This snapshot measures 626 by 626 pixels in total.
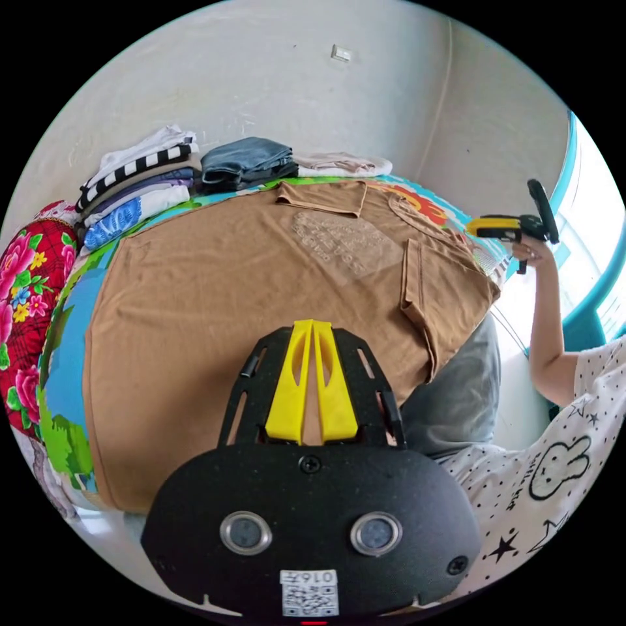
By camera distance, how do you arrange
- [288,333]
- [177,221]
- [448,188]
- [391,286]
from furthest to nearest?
[448,188] > [177,221] > [391,286] > [288,333]

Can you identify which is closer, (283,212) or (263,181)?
(283,212)

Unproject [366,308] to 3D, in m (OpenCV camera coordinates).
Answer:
(0.077, -0.016, 0.264)

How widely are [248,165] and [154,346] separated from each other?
1.979 feet

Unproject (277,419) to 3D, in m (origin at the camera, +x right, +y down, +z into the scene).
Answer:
(-0.015, 0.039, 0.064)

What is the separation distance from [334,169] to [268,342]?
0.868 metres

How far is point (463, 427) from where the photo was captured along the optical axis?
342 millimetres

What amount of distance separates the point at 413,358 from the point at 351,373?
197 mm

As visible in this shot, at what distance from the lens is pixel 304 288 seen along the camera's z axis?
27.5 centimetres

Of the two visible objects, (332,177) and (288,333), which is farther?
(332,177)

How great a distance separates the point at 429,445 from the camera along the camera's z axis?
1.181ft

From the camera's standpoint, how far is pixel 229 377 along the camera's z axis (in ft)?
0.647

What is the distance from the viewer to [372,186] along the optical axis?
62.9cm

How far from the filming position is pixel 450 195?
1244 mm

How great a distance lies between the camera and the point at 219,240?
1.107 ft

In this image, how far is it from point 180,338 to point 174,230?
1.157 feet

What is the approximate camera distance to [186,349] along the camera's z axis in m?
0.207

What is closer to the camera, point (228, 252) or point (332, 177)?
point (228, 252)

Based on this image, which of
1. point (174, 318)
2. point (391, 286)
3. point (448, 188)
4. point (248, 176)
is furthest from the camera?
point (448, 188)

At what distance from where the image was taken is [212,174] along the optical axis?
1.456 ft

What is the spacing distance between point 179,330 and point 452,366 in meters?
0.630

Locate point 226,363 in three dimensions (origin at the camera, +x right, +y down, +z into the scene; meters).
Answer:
(-0.108, 0.054, 0.206)

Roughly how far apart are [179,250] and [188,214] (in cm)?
21.3
